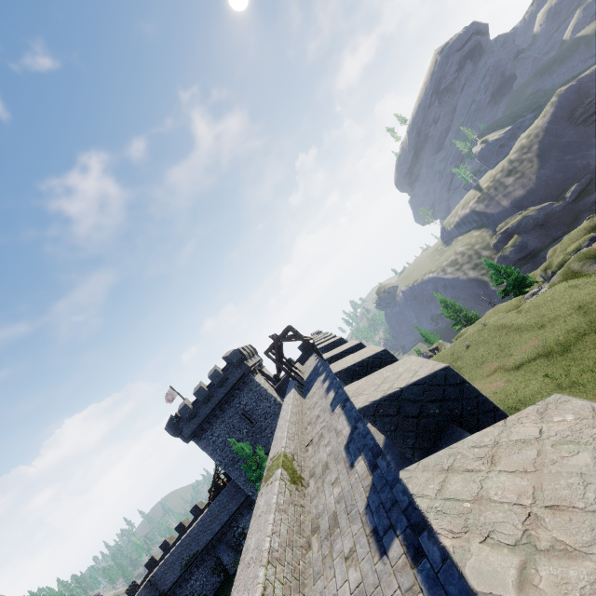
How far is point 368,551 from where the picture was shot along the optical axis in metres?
4.96

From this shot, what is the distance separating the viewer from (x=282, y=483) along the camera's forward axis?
8250 mm

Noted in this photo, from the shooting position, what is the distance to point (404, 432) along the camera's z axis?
3.77 meters

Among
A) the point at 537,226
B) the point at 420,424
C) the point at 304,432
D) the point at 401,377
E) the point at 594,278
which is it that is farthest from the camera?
the point at 537,226

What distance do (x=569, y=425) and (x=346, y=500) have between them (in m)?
6.09

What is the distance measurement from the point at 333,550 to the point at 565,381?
75.4 ft

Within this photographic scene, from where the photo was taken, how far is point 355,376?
22.2ft

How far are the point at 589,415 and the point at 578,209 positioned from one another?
9817 cm

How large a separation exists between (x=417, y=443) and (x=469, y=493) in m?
2.29

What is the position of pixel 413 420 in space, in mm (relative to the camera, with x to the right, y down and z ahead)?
(1459, 1554, 3781)

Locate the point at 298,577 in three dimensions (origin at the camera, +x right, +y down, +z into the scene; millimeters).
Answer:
(9, 5319, 5664)

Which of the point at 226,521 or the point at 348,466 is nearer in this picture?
the point at 348,466

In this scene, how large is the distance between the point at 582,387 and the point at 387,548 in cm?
2239

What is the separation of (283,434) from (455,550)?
11582 millimetres

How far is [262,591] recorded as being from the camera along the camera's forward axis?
15.8 ft

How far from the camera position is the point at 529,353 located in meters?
24.7

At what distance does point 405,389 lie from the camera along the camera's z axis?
3818mm

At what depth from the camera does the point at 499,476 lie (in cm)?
168

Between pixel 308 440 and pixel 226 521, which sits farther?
pixel 226 521

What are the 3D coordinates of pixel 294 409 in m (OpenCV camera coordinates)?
(-0.17, 5.97, 16.00)

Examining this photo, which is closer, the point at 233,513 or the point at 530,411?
the point at 530,411

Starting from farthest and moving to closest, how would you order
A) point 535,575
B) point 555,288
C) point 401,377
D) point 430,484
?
1. point 555,288
2. point 401,377
3. point 430,484
4. point 535,575

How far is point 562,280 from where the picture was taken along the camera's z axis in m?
29.5
